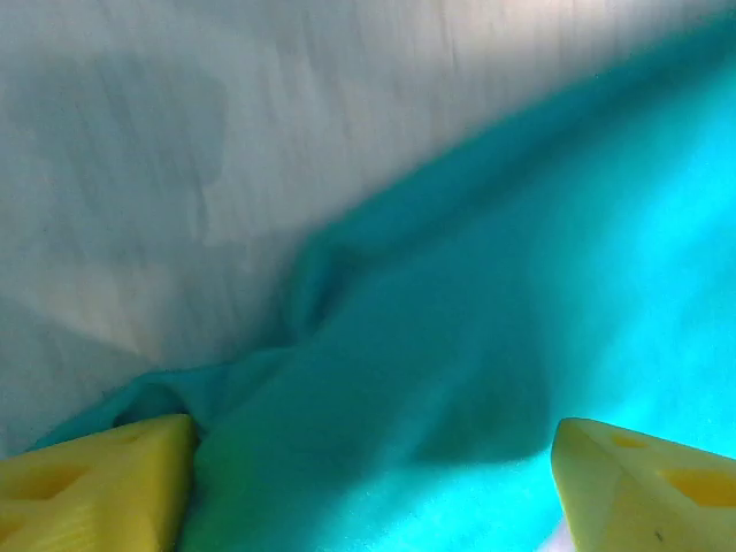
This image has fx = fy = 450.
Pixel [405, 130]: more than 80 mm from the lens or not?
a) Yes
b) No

a

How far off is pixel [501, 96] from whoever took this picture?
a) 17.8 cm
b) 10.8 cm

b

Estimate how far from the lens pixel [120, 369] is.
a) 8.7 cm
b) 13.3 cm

a

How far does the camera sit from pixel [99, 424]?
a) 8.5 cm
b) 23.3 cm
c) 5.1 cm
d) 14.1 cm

a

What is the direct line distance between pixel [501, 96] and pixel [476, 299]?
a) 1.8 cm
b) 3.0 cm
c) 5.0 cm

c

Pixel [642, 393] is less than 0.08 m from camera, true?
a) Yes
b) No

b

